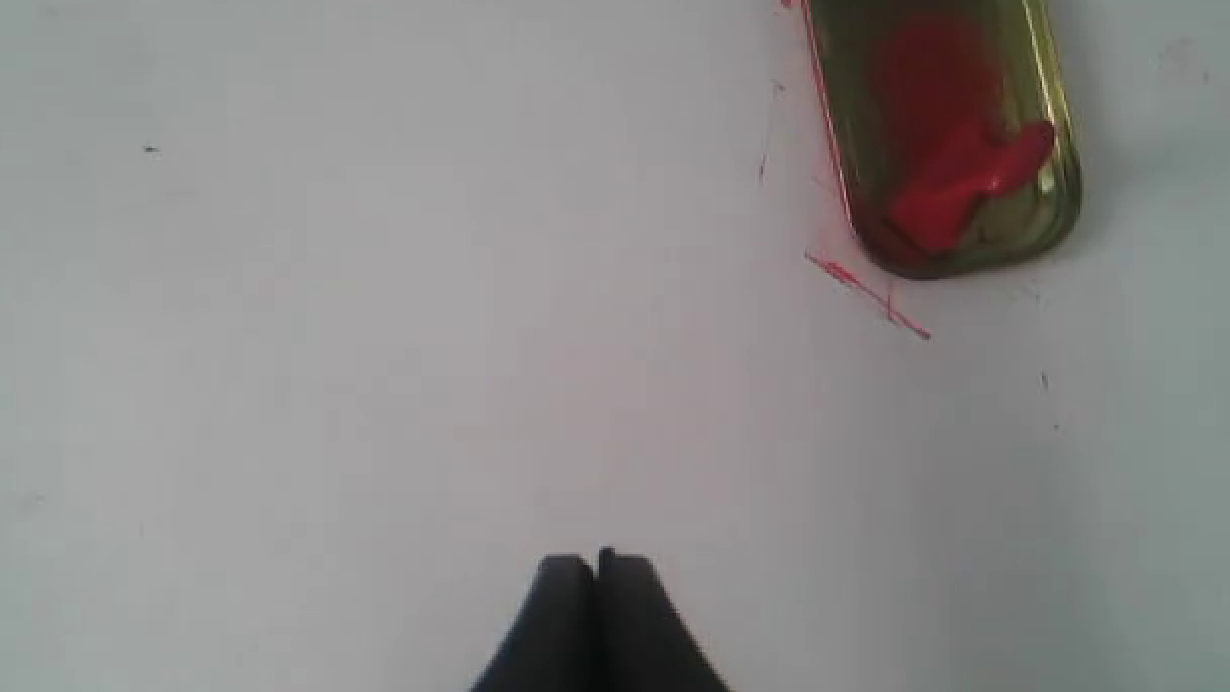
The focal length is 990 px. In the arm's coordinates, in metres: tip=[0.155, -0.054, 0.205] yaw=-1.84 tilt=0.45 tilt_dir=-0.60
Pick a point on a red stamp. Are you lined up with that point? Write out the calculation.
Red stamp: pixel (968, 175)
Going straight down, the gripper lands at: (486, 507)
Offset right in the image ≈ 0.145 m
Offset up in the image ≈ 0.104 m
Image right, in the arm's axes = (cos(yaw), sin(yaw)) = (cos(-1.84), sin(-1.84)) = (-0.266, -0.964)
Image up, in the arm's axes = (-sin(yaw), cos(yaw)) = (0.964, -0.266)
Move = offset right · image right + offset up · image up = 0.145 · (-0.266, -0.964) + 0.104 · (0.964, -0.266) = (0.062, -0.167) m
Goal = tip + move = (0.155, -0.054) + (0.062, -0.167) = (0.217, -0.221) m
Distance to move = √(0.062² + (-0.167)²) = 0.178 m
Lined up (within 0.02 m)? 0.178 ≥ 0.02, so no
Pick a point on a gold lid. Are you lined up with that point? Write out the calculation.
Gold lid: pixel (866, 27)
Going straight down, the gripper lands at: (486, 507)
Offset right in the image ≈ 0.127 m
Offset up in the image ≈ 0.161 m
Image right, in the arm's axes = (cos(yaw), sin(yaw)) = (cos(-1.84), sin(-1.84)) = (-0.266, -0.964)
Image up, in the arm's axes = (-sin(yaw), cos(yaw)) = (0.964, -0.266)
Move = offset right · image right + offset up · image up = 0.127 · (-0.266, -0.964) + 0.161 · (0.964, -0.266) = (0.121, -0.165) m
Goal = tip + move = (0.155, -0.054) + (0.121, -0.165) = (0.276, -0.219) m
Distance to move = √(0.121² + (-0.165)²) = 0.205 m
Lined up (within 0.02 m)? 0.205 ≥ 0.02, so no
